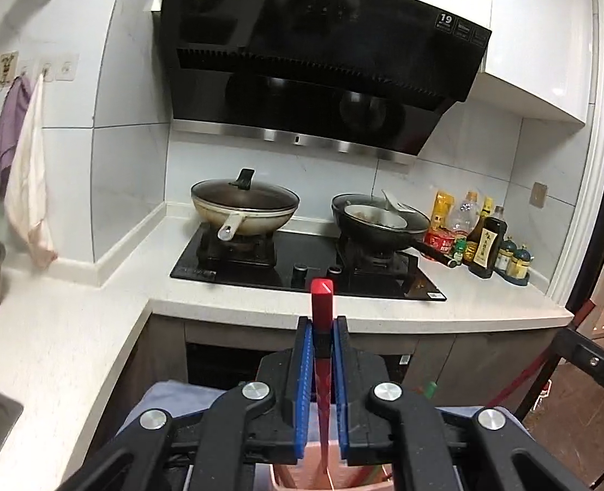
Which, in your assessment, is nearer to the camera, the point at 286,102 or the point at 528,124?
the point at 286,102

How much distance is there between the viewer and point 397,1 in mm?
661

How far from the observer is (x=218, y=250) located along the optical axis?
37.30 inches

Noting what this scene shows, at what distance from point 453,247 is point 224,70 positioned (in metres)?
1.027

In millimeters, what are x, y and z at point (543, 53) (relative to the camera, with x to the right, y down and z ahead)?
(766, -616, 736)

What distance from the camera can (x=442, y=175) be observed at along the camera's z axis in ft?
4.189

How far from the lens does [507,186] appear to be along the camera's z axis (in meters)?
1.318

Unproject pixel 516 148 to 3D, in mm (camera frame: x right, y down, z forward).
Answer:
(972, -438, 1256)

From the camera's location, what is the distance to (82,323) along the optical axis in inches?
21.58

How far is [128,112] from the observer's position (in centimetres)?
72.0

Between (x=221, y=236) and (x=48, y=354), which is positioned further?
(x=221, y=236)

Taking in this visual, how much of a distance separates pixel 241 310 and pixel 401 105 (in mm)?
801

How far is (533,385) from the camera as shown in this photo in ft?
3.323

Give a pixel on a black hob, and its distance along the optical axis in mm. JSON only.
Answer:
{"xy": [305, 266], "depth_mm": 897}

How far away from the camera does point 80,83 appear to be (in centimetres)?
52.4

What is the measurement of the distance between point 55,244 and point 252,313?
0.502 meters

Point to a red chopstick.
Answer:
(322, 315)

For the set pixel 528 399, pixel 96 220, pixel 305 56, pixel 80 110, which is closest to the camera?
pixel 80 110

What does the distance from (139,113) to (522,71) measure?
3.717 ft

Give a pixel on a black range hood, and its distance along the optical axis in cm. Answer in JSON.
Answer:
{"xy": [321, 57], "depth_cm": 79.0}
